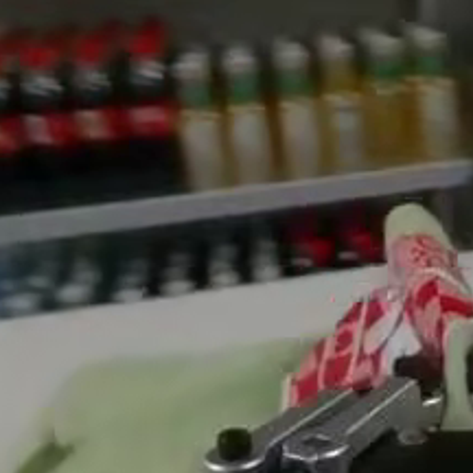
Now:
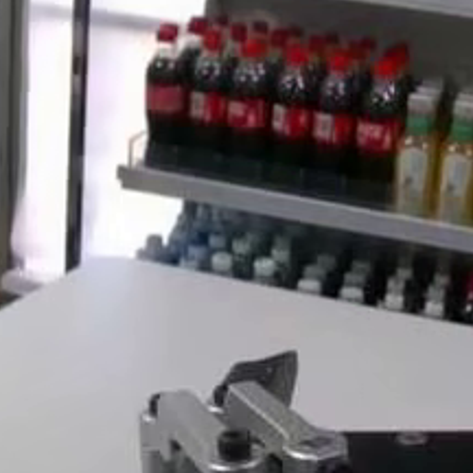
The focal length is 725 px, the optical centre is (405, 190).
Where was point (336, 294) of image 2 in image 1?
[158, 293]
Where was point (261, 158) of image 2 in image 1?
[32, 179]
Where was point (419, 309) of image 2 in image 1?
[249, 278]
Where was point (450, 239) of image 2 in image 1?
[261, 201]
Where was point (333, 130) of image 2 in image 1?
[104, 125]
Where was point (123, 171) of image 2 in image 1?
out of view
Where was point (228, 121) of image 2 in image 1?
out of view
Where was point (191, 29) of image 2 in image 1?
out of view
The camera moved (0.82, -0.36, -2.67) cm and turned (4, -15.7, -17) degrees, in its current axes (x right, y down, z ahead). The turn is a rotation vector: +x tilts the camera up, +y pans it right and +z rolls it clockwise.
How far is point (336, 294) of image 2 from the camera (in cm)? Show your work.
Match in image 1: (158, 293)
Lens distortion: small
Without the rotation = (158, 293) rotated by (-4, 15.7, 17) degrees = (336, 292)
Disparity in y = 292 − 294 = -2 px, too small to triangulate
Depth by eye ≈ 125.1 cm
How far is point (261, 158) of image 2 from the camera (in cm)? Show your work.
Match in image 1: (32, 179)
Lens distortion: small
Without the rotation = (32, 179) rotated by (-4, 15.7, 17) degrees = (265, 157)
Disparity in x = 265 − 261 = 4 px, too small to triangulate
Depth by eye ≈ 118.9 cm
